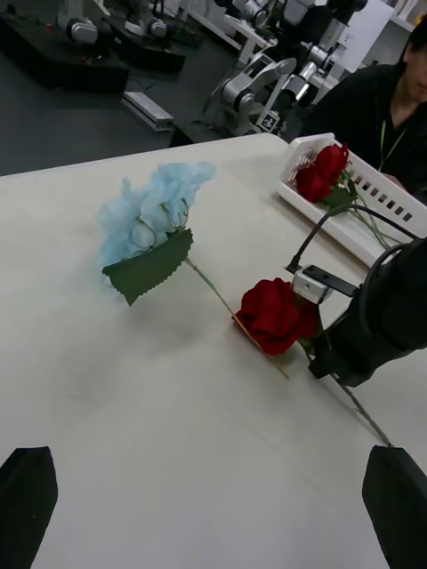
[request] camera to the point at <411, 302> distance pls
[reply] 11.7 in.
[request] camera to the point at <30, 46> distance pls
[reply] 83.9 in.
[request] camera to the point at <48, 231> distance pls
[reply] 16.4 in.
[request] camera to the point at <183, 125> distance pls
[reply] 92.3 in.
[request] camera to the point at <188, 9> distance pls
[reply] 207.8 in.
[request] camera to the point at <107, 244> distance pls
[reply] 14.5 in.
